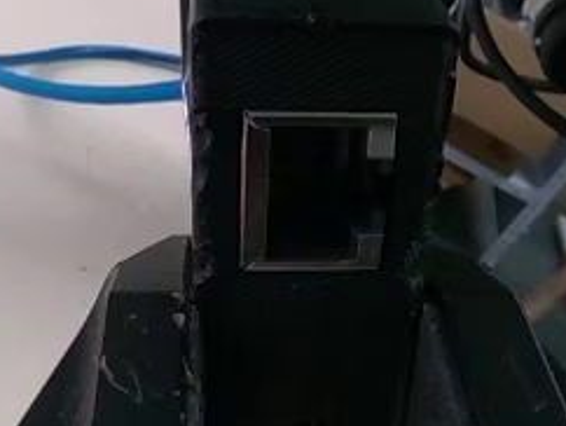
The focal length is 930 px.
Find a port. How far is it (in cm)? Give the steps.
Pixel: (316, 169)
Endpoints: (315, 267), (319, 115)
Apparent size = sqrt((319 - 315)^2 + (267 - 115)^2) = 152 px
Physical size: about 1.3 cm
Distance from the camera = focal length * physical size / apparent size = 930 * 1.3 / 152 = 8.0 cm
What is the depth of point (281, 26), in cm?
7.5
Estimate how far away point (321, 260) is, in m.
0.080
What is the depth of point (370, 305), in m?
0.080
